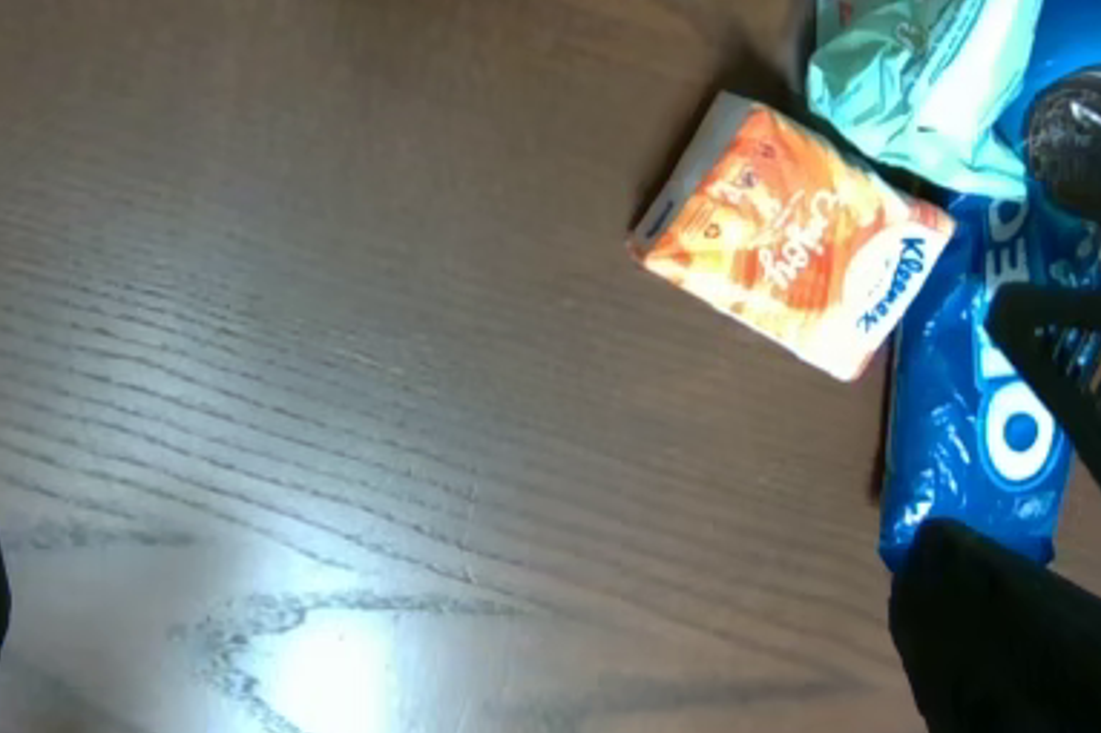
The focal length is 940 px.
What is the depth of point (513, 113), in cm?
26.7
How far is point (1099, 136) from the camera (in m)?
0.25
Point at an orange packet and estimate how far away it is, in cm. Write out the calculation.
Position in the image: (777, 228)
Edges: (675, 168), (907, 307)
Size in the image = √((907 − 675)² + (307 − 168)²) = 270 px
True size ≈ 7.4 cm
Distance from the camera = focal length × true size / size in the image = 940 × 7.4 / 270 = 25.8 cm
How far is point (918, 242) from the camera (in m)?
0.25
